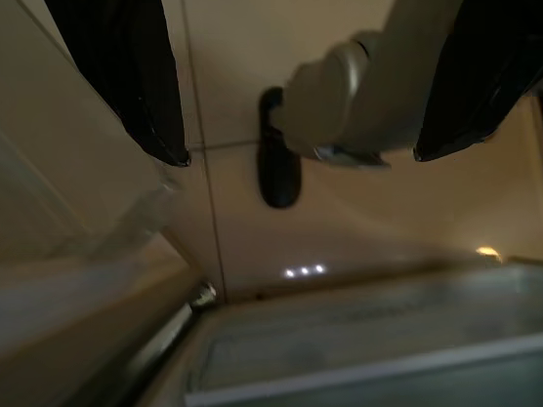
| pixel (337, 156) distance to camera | 319 mm |
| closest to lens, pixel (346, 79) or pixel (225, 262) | pixel (346, 79) |
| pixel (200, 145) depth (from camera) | 613 mm |
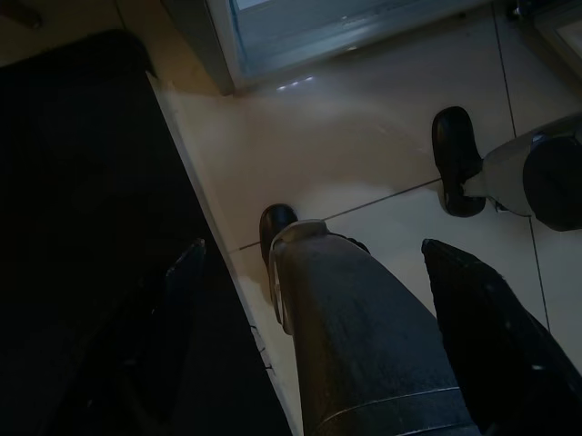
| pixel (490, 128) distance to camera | 626 mm |
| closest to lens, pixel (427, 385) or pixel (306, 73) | pixel (427, 385) |
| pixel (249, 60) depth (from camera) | 471 mm |
